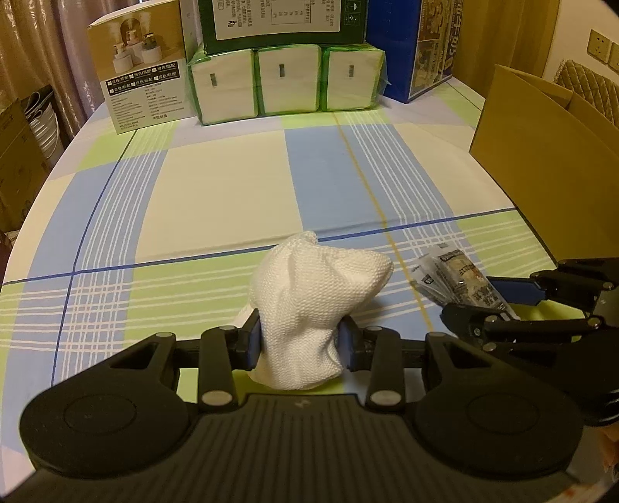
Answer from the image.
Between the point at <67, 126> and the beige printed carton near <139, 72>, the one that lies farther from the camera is the point at <67, 126>.
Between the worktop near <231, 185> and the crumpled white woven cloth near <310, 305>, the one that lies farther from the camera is the worktop.
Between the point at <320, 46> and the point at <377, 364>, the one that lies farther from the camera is the point at <320, 46>.
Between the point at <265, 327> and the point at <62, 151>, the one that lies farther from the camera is the point at <62, 151>.
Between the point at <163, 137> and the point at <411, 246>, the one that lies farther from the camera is the point at <163, 137>.
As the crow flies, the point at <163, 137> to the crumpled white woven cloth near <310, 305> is 327 mm.
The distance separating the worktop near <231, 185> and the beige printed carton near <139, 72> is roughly 225 mm.
